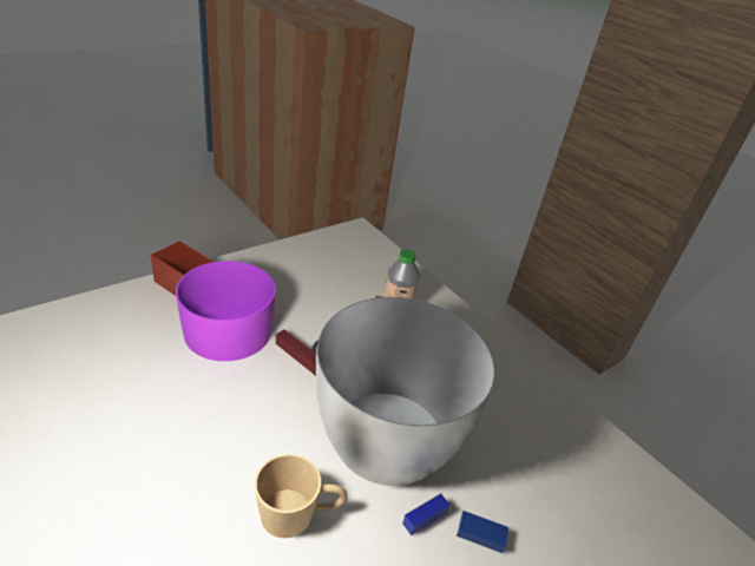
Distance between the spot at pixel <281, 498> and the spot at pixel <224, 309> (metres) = 0.40
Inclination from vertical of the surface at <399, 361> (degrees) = 15
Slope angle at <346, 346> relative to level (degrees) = 82
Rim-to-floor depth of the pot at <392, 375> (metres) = 0.18
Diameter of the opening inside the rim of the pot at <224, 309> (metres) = 0.16
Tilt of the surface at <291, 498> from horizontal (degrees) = 1
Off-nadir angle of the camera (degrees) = 53
